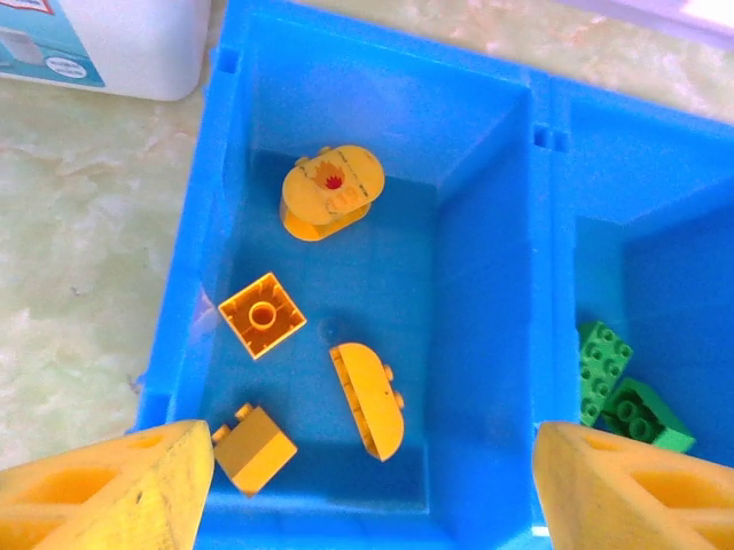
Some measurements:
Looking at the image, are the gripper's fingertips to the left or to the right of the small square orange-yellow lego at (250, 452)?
Right
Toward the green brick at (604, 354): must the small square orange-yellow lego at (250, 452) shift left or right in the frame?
Right
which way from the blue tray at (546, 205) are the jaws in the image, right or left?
Left
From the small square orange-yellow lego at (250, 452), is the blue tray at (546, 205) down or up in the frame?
Up
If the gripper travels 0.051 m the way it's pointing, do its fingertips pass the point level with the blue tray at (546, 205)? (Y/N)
N
